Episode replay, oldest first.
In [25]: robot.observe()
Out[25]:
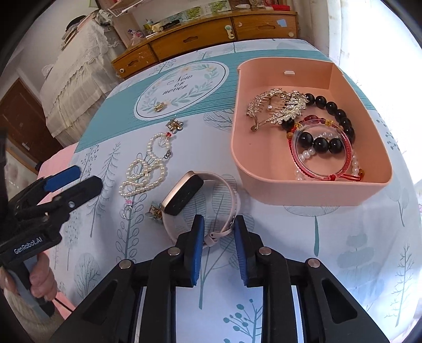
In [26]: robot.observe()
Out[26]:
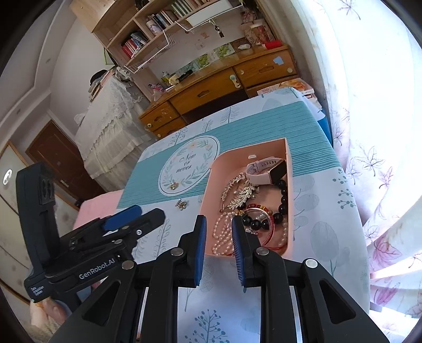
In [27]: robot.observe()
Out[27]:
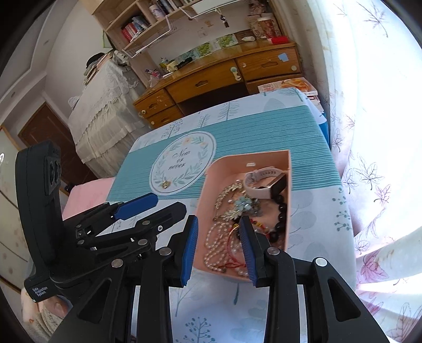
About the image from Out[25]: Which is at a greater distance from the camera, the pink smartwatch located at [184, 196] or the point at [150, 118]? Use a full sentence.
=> For the pink smartwatch located at [184, 196] versus the point at [150, 118], the deeper object is the point at [150, 118].
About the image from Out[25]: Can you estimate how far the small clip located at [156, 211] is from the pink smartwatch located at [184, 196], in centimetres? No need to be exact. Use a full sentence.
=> Taking depth into account, the pink smartwatch located at [184, 196] and the small clip located at [156, 211] are 3 centimeters apart.
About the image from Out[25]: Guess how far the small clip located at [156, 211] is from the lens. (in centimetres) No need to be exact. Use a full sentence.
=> The distance between the camera and the small clip located at [156, 211] comes out to 14 centimeters.
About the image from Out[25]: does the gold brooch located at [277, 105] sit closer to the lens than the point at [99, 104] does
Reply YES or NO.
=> YES
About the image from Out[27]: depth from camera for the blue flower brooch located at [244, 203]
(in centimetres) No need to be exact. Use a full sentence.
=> Judging by eye, the blue flower brooch located at [244, 203] is 21 centimeters from the camera.
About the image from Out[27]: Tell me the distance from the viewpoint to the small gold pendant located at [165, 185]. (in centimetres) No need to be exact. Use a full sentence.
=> Measured from the camera, the small gold pendant located at [165, 185] is 36 centimeters away.
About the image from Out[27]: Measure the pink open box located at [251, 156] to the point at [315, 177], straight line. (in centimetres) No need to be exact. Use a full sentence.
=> Taking depth into account, the pink open box located at [251, 156] and the point at [315, 177] are 11 centimeters apart.
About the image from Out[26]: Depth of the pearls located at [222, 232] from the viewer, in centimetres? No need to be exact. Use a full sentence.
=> The range from the camera to the pearls located at [222, 232] is 23 centimeters.
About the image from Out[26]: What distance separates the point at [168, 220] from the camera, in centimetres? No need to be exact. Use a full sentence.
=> The point at [168, 220] has a depth from the camera of 32 centimeters.
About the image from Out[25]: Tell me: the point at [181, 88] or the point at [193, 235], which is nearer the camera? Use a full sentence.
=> Between the point at [181, 88] and the point at [193, 235], the one closer to the camera is the point at [193, 235].
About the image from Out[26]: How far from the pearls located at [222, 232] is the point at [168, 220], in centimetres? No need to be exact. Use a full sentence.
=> A string stretched from the point at [168, 220] to the pearls located at [222, 232] would measure 14 centimeters.
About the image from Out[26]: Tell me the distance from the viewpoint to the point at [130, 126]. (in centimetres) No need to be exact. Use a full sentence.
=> The depth of the point at [130, 126] is 115 centimeters.
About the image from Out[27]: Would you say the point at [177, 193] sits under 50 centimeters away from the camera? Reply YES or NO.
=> YES
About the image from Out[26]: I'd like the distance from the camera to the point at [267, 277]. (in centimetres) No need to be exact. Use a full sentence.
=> The depth of the point at [267, 277] is 6 centimeters.
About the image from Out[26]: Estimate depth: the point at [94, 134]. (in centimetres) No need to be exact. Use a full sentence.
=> Relative to the camera, the point at [94, 134] sits at a depth of 135 centimeters.
